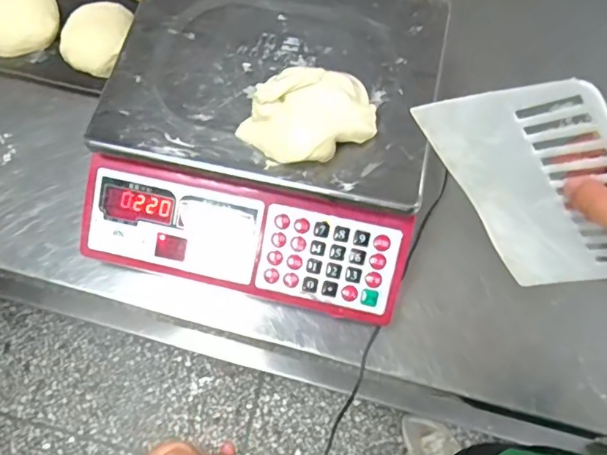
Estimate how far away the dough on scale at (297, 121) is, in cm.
43.5
